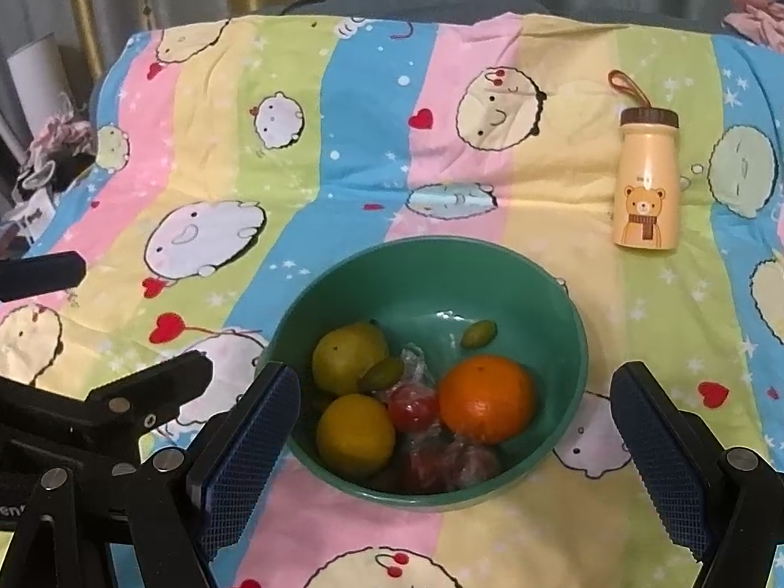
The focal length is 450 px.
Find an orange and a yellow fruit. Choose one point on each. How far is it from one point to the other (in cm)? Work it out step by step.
Orange: at (487, 395), depth ≈ 27.5 cm
Yellow fruit: at (356, 435), depth ≈ 26.4 cm
Offset across the image ≈ 8.6 cm
Depth offset = 27.5 - 26.4 = 1.1 cm
Distance = sqrt(offset across the image^2 + depth offset^2) = sqrt(8.6^2 + 1.1^2) = 8.7 cm
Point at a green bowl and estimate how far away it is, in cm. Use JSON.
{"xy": [422, 290], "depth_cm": 37.1}
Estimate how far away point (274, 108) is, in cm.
52.1
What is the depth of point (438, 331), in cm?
37.0
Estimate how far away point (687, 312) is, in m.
0.379
